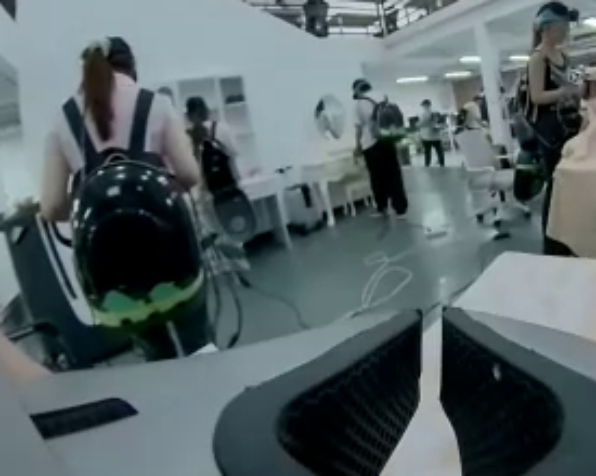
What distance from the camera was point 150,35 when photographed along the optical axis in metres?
3.05

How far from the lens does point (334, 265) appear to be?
2863 mm

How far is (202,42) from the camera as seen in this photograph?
327.9cm

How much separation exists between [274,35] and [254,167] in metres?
1.63

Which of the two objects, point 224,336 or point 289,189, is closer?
point 224,336

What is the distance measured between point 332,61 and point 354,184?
1.76m

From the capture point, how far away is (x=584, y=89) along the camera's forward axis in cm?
108.3

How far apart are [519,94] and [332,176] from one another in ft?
8.13

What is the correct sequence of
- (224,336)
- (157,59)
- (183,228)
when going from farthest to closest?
(157,59) > (224,336) > (183,228)

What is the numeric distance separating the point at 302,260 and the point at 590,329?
9.349 ft

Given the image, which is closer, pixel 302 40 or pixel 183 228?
pixel 183 228

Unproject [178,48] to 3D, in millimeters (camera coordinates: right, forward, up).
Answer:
(-1357, 3189, 1837)

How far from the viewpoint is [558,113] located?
128.3cm

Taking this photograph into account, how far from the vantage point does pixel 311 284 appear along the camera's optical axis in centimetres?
265.1

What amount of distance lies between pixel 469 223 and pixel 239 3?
356.6 cm

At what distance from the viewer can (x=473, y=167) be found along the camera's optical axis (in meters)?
2.53

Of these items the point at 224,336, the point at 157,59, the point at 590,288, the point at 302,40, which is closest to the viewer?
the point at 590,288

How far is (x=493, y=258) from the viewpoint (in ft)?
6.63

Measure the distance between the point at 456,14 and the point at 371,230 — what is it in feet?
11.91

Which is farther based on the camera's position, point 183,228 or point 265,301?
point 265,301

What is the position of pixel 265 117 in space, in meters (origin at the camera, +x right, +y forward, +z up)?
(-0.426, 3.749, 1.344)

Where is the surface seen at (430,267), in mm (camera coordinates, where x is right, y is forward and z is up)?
(922, 2262, -240)

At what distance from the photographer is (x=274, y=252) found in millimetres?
3639
